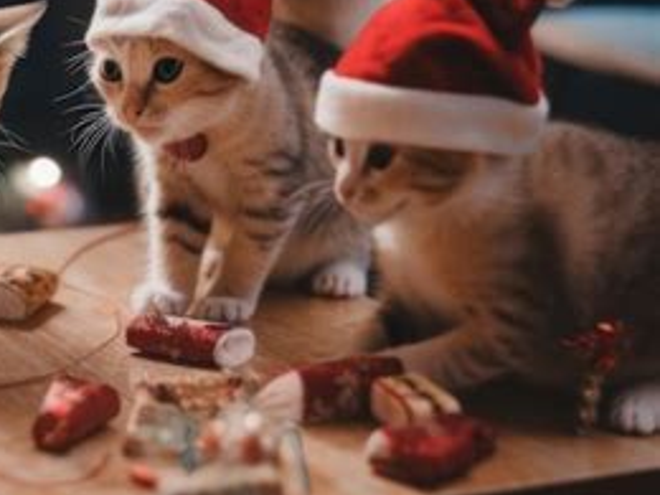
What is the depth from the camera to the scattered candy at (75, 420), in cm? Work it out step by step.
Edges: (35, 415), (117, 415)
Actual size parallel to the image plane ≈ 6.1 cm
Size in pixels = 117 − 35 = 82 px
Focal length ≈ 1990 px
Distance = focal length × actual size / size in pixels = 1990 × 6.1 / 82 = 148.0 cm
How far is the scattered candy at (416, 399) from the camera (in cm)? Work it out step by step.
Edges: (369, 408), (457, 400)
Actual size parallel to the image plane ≈ 6.6 cm
Size in pixels = √((457 − 369)² + (408 − 400)²) = 88 px
Distance = focal length × actual size / size in pixels = 1990 × 6.6 / 88 = 149.2 cm
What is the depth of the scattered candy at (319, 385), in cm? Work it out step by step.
Edges: (254, 399), (402, 372)
Actual size parallel to the image plane ≈ 11.4 cm
Size in pixels = √((402 − 254)² + (399 − 372)²) = 150 px
Distance = focal length × actual size / size in pixels = 1990 × 11.4 / 150 = 151.2 cm
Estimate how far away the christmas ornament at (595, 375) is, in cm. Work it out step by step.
Edges: (587, 328), (598, 425)
Actual size parallel to the image plane ≈ 7.4 cm
Size in pixels = √((598 − 587)² + (425 − 328)²) = 98 px
Distance = focal length × actual size / size in pixels = 1990 × 7.4 / 98 = 150.3 cm
